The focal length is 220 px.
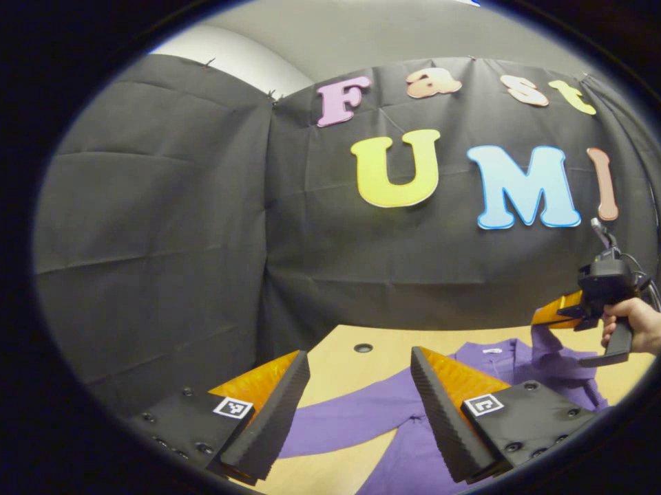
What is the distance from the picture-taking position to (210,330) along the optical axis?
0.770 metres

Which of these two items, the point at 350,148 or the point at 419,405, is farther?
the point at 350,148

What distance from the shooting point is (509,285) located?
21.03 inches

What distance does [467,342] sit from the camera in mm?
448

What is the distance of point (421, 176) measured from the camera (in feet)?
2.234

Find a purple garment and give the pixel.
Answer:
(401,419)

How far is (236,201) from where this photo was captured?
97.7 centimetres

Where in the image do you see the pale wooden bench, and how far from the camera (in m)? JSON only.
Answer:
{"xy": [339, 365], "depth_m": 0.473}

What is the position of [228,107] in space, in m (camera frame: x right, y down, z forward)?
(-0.581, -0.843, 0.859)

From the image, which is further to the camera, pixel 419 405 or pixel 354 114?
pixel 354 114

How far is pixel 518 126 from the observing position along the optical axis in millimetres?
456

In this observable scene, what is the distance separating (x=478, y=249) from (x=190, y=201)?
3.556 ft

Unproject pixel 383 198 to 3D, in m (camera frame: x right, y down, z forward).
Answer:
(0.186, -0.203, 0.761)

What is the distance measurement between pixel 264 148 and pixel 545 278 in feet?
4.943

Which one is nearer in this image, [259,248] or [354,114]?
[354,114]

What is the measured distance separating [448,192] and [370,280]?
0.453 meters

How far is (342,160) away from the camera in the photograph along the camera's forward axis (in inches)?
33.92

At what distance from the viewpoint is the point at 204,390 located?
0.621 m

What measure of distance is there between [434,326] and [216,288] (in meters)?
0.882
